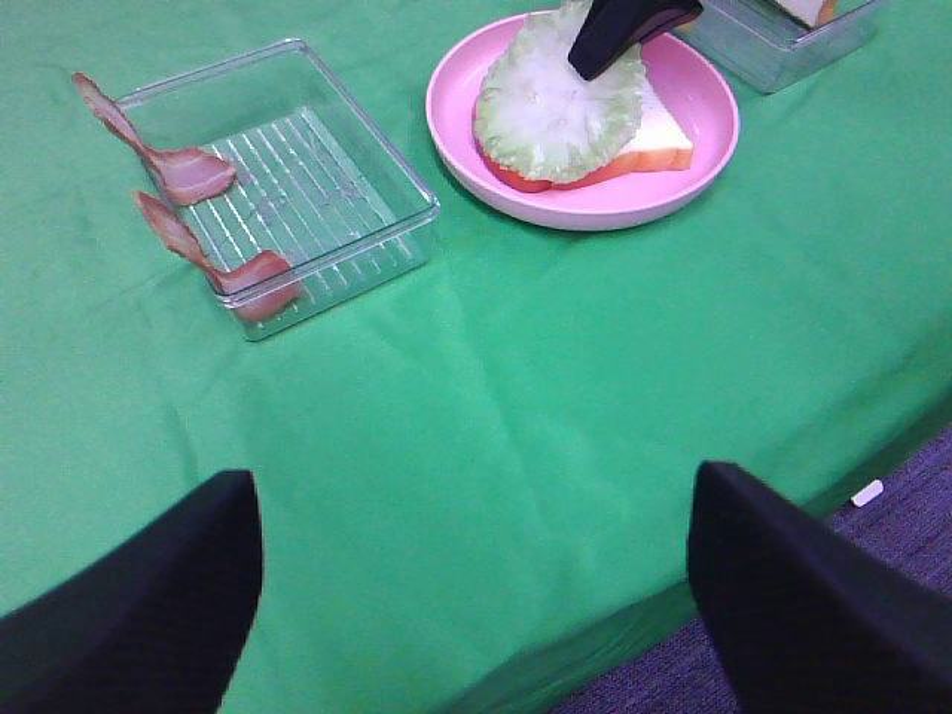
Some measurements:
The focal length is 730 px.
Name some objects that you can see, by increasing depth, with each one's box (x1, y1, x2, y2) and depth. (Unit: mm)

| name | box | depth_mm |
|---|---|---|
| pink ham slice | [132, 190, 298, 321] | 356 |
| pink ham slice | [73, 71, 237, 205] | 485 |
| bread slice | [476, 82, 695, 192] | 485 |
| clear plastic container | [118, 39, 439, 341] | 489 |
| pink plate | [425, 15, 739, 231] | 527 |
| clear plastic container | [678, 0, 885, 94] | 541 |

